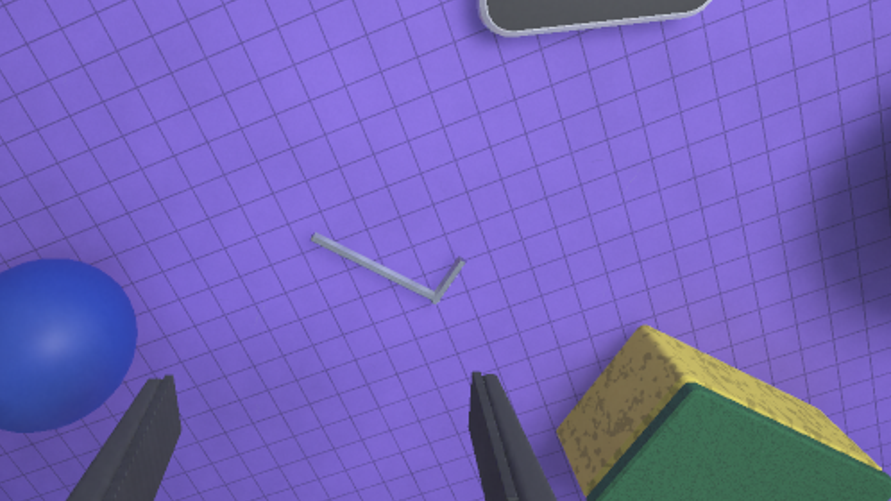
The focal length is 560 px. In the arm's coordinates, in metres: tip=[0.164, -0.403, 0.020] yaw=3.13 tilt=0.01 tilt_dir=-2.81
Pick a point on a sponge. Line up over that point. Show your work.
Sponge: pixel (718, 462)
Going straight down, the gripper lands at: (335, 258)
Error right in the picture ≈ 0.136 m
Error up in the picture ≈ -0.062 m
Picture right, in the arm's axes = (cos(yaw), sin(yaw)) = (cos(3.13), sin(3.13)) = (-1.000, 0.012)
Picture up, in the arm's axes = (-sin(yaw), cos(yaw)) = (-0.012, -1.000)
Move = error right × picture right + error up × picture up = 0.136 × (-1.000, 0.012) + (-0.062) × (-0.012, -1.000) = (-0.135, 0.064) m
Target = tip + move = (0.164, -0.403) + (-0.135, 0.064) = (0.029, -0.339) m
Distance to move = √((-0.135)² + 0.064²) = 0.149 m
Lined up to begin with (within 0.02 m)? 0.149 ≥ 0.02, so no
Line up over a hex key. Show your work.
Hex key: pixel (392, 274)
Going straight down, the gripper lands at: (335, 258)
Error right in the picture ≈ 0.022 m
Error up in the picture ≈ -0.006 m
Picture right, in the arm's axes = (cos(yaw), sin(yaw)) = (cos(3.13), sin(3.13)) = (-1.000, 0.012)
Picture up, in the arm's axes = (-sin(yaw), cos(yaw)) = (-0.012, -1.000)
Move = error right × picture right + error up × picture up = 0.022 × (-1.000, 0.012) + (-0.006) × (-0.012, -1.000) = (-0.022, 0.006) m
Target = tip + move = (0.164, -0.403) + (-0.022, 0.006) = (0.142, -0.397) m
Distance to move = √((-0.022)² + 0.006²) = 0.023 m
Lined up to begin with (within 0.02 m)? 0.023 ≥ 0.02, so no
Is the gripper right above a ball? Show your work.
Ball: pixel (42, 346)
Going straight down, the gripper lands at: (335, 258)
Error right in the picture ≈ -0.086 m
Error up in the picture ≈ -0.001 m
Picture right, in the arm's axes = (cos(yaw), sin(yaw)) = (cos(3.13), sin(3.13)) = (-1.000, 0.012)
Picture up, in the arm's axes = (-sin(yaw), cos(yaw)) = (-0.012, -1.000)
Move = error right × picture right + error up × picture up = -0.086 × (-1.000, 0.012) + (-0.001) × (-0.012, -1.000) = (0.086, 0.000) m
Target = tip + move = (0.164, -0.403) + (0.086, 0.000) = (0.250, -0.403) m
Distance to move = √(0.086² + 0.000²) = 0.086 m
Lined up (within 0.02 m)? 0.086 ≥ 0.02, so no
